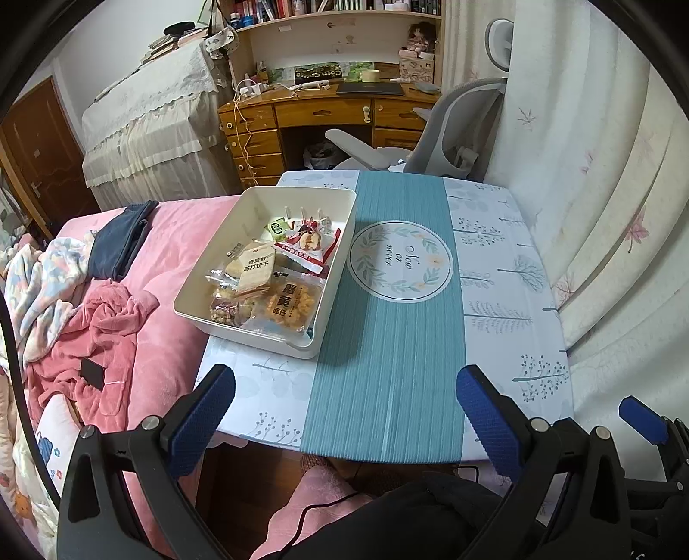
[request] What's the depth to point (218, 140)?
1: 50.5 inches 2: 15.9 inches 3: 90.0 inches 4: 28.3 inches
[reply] 1: 50.5 inches
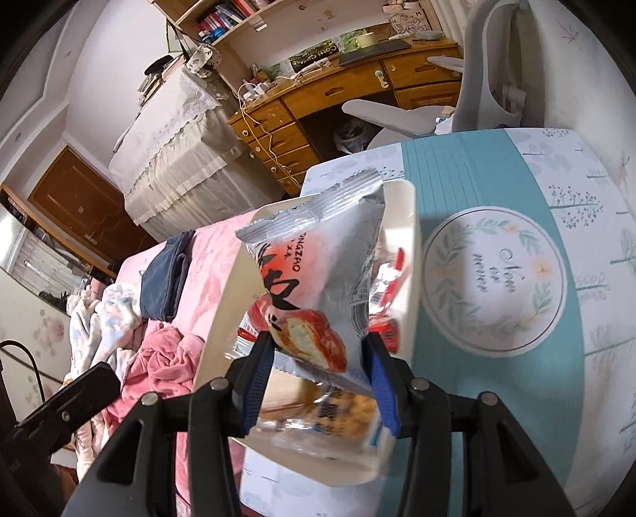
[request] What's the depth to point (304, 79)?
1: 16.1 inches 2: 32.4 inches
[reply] 2: 32.4 inches
